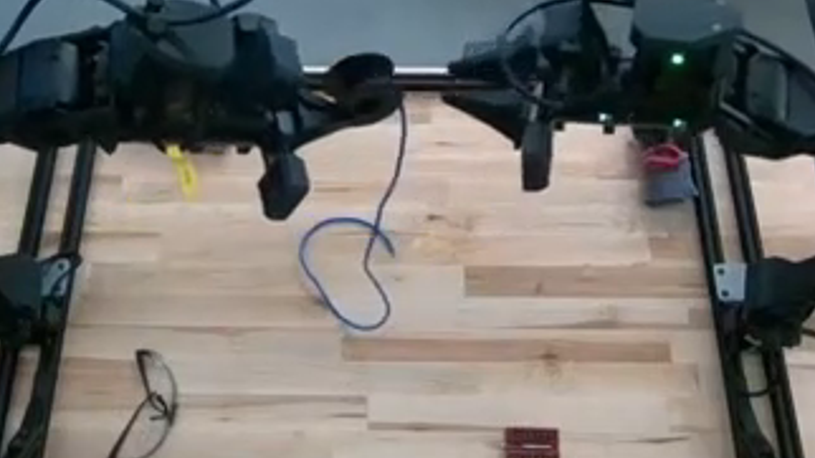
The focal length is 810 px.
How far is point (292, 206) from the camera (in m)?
0.651
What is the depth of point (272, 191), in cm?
64.2
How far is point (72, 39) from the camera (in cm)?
60.2
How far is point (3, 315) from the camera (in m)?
0.911
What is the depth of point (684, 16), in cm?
57.2
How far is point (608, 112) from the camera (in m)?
0.652
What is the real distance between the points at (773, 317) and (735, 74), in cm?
41.3
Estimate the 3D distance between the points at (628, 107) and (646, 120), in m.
0.019
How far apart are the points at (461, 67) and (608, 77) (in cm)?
12.7
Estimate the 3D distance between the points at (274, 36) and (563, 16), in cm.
22.2
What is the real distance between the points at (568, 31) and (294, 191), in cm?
24.1
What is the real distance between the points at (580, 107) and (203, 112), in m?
0.302
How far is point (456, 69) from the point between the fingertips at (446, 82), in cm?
1.6
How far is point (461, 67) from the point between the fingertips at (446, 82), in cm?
1.9
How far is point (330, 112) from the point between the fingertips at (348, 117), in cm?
2.2
